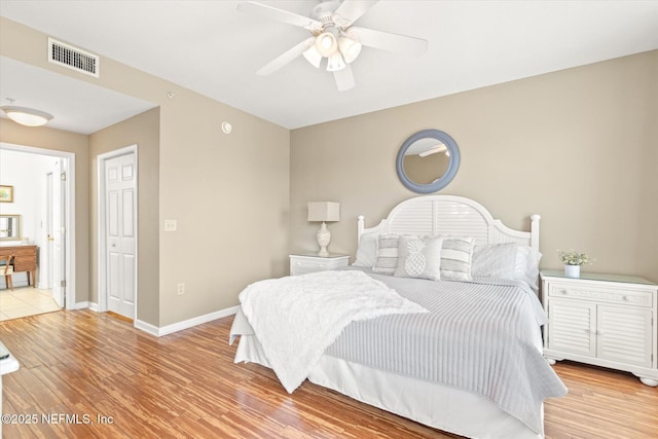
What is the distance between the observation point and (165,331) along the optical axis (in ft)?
11.3

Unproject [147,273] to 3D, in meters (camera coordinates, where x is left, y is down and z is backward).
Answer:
(1.98, 0.60, -3.56)

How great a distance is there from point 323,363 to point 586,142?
10.1ft

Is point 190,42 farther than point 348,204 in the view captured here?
No

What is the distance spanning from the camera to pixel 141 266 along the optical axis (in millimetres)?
3631

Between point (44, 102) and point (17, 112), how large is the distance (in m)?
0.32

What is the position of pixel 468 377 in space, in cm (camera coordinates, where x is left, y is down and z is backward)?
(-73, 83, -171)

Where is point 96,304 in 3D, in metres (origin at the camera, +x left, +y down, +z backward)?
(3.10, 1.14, -4.34)

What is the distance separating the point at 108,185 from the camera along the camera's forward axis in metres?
4.24

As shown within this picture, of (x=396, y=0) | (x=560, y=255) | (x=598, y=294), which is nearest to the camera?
(x=396, y=0)

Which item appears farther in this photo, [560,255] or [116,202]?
[116,202]

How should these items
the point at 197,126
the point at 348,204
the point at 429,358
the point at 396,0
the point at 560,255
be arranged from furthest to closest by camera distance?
1. the point at 348,204
2. the point at 197,126
3. the point at 560,255
4. the point at 396,0
5. the point at 429,358

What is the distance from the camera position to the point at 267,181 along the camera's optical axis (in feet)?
15.6

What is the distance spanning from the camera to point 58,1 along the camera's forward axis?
2229 millimetres

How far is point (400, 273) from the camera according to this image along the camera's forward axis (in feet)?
10.3

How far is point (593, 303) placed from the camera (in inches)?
104

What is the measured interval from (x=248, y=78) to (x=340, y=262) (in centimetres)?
243

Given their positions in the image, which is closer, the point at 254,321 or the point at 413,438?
the point at 413,438

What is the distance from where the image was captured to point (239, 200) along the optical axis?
4.32 m

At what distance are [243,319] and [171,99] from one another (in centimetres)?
249

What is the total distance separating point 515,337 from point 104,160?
193 inches

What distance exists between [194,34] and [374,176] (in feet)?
8.30

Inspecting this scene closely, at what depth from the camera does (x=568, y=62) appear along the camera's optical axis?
2.99 m
